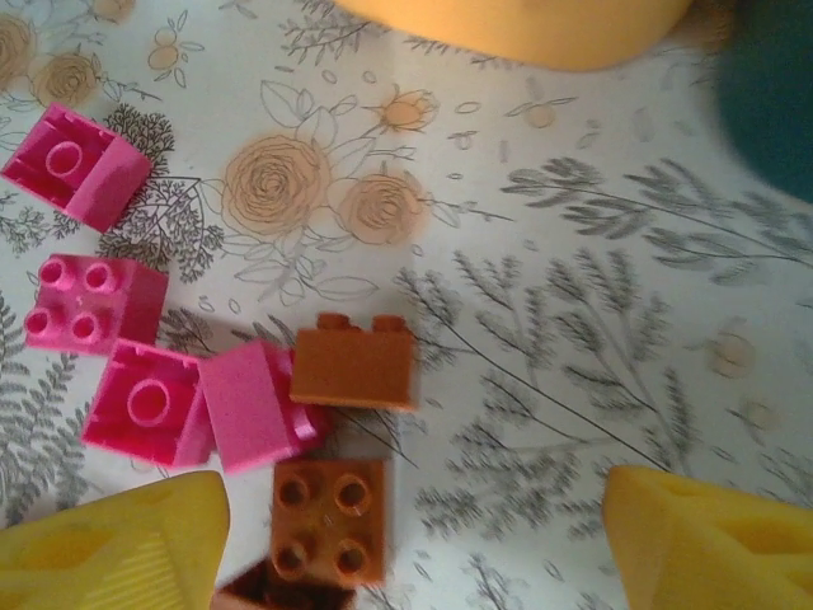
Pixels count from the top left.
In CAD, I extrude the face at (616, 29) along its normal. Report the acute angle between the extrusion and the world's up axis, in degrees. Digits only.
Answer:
79
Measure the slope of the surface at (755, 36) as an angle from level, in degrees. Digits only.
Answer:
83
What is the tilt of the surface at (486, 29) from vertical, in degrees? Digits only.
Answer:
10
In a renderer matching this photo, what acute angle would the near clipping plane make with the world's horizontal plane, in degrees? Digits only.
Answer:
15
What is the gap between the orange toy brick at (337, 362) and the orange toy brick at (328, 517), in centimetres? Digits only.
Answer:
1.6
